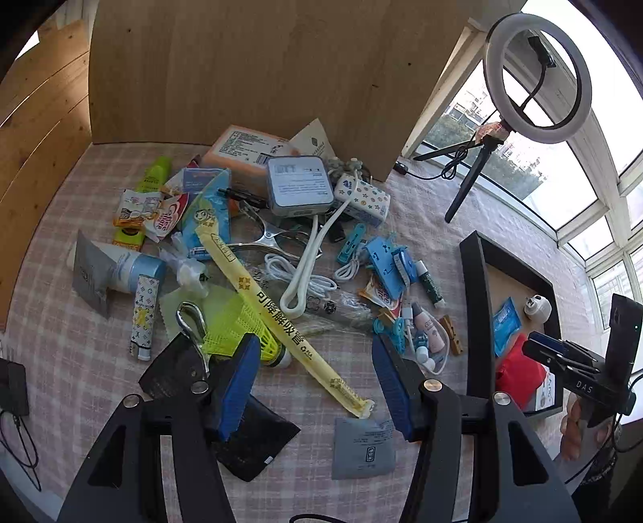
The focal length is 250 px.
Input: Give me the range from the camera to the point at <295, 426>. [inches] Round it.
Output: 8 inches
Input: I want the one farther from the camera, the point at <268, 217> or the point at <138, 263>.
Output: The point at <268, 217>
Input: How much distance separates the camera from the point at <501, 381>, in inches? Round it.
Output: 11 inches
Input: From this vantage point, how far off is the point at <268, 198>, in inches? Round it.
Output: 11 inches
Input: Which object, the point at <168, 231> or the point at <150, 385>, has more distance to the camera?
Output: The point at <168, 231>
